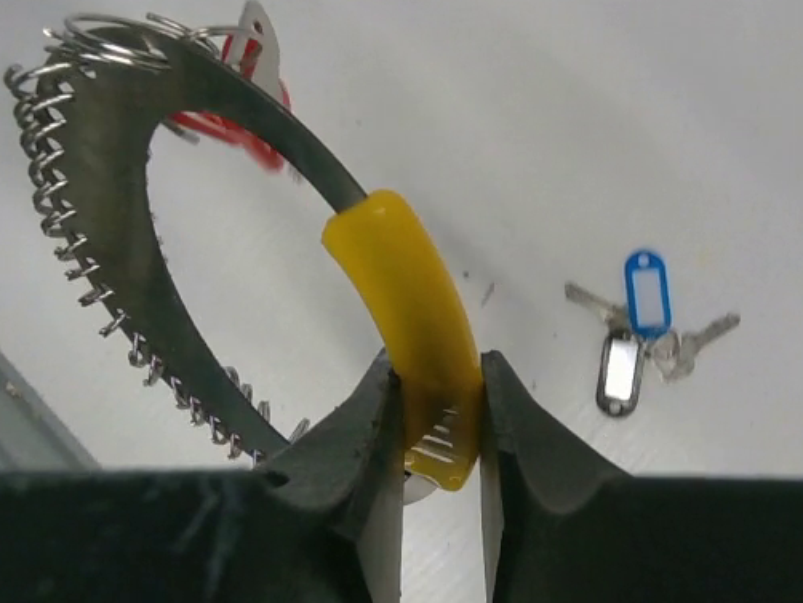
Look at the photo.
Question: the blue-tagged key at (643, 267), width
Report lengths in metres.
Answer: That'd be about 0.02 metres.

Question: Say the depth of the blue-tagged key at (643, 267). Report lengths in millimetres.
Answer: Roughly 343 millimetres from the viewpoint.

